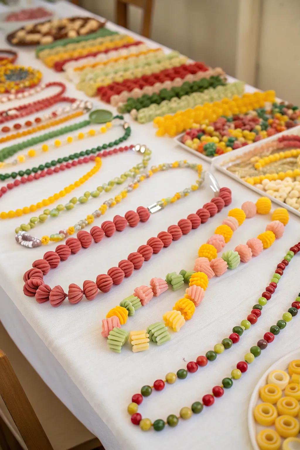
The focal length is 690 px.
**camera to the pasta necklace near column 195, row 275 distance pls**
27.8 inches

